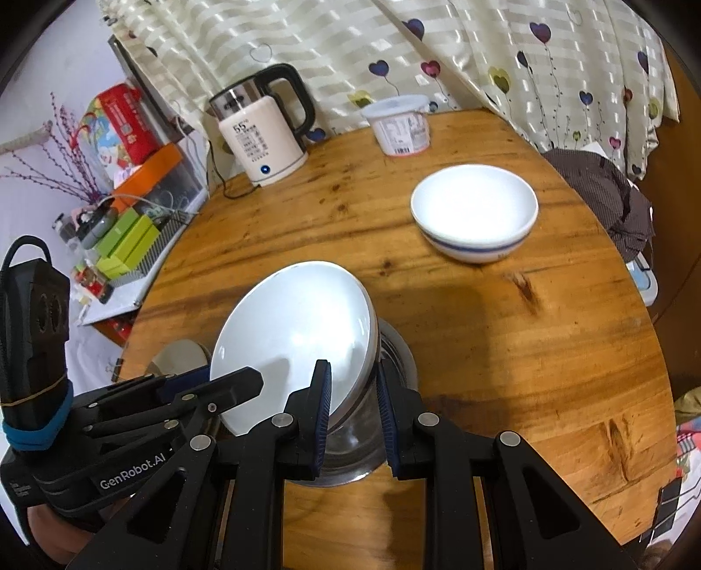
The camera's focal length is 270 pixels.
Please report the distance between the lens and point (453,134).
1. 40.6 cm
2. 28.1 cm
1
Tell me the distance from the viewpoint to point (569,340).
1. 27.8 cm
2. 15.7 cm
2
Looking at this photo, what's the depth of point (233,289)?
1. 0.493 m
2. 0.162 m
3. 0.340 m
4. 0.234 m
3
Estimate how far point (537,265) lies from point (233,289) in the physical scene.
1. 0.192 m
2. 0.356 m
2
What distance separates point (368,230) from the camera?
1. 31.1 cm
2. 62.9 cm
1
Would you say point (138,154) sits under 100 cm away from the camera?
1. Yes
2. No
1
